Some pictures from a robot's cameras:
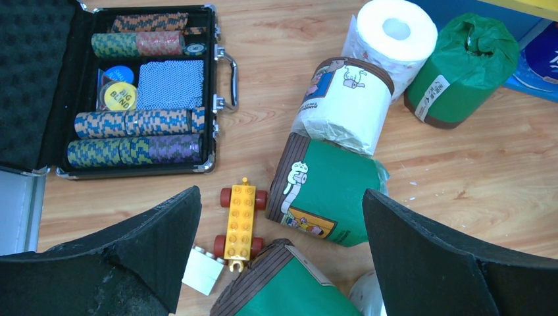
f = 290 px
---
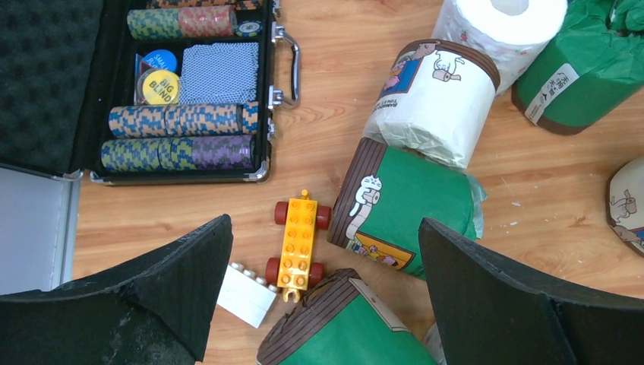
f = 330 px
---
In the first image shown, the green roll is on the right.
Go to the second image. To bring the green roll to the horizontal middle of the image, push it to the left.
